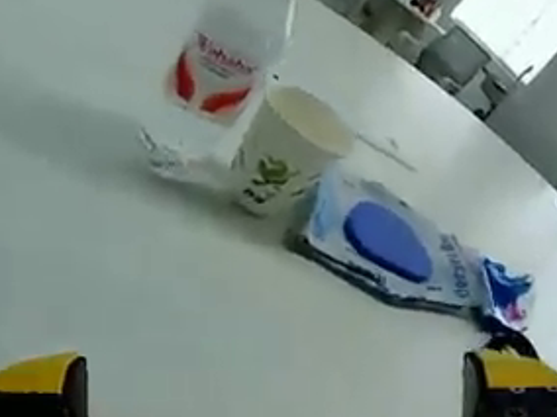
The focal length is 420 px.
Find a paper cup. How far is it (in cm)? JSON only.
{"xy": [295, 138], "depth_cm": 25.9}
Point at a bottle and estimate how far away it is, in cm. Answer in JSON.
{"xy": [238, 40], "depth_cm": 21.7}
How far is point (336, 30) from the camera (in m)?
0.869
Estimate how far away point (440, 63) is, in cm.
293.0
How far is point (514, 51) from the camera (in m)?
3.196
